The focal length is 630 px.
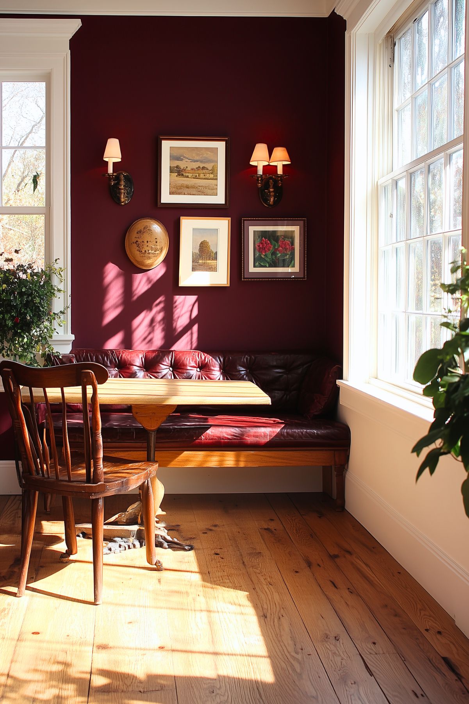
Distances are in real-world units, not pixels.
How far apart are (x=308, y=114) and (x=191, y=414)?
227cm

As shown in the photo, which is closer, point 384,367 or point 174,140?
point 384,367

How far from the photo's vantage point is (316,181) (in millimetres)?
4500

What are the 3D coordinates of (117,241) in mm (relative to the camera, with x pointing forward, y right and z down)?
(4398, -819, -770)

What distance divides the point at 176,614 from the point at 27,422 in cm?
154

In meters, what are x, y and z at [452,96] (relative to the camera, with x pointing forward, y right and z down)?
(2.77, 0.96, -1.12)

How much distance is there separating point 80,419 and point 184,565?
124 cm

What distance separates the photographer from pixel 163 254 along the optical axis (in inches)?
173

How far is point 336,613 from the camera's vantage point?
8.14ft

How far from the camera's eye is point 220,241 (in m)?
4.46

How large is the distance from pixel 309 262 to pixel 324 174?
633 mm

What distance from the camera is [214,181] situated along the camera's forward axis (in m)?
4.43

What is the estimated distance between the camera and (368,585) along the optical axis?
2736 millimetres

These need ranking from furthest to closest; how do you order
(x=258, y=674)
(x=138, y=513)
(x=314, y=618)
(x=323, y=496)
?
1. (x=323, y=496)
2. (x=138, y=513)
3. (x=314, y=618)
4. (x=258, y=674)

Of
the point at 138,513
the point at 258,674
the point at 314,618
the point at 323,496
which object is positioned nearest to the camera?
the point at 258,674

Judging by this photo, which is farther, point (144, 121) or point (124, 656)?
point (144, 121)

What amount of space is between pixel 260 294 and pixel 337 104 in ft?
4.51

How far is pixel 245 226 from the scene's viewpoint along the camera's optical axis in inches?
175

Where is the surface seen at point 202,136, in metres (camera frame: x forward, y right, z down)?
(4.41, -0.23, -1.51)

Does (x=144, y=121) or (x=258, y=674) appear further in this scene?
(x=144, y=121)

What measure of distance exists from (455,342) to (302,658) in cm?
131

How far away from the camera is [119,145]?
4273mm

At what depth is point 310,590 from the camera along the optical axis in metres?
2.69
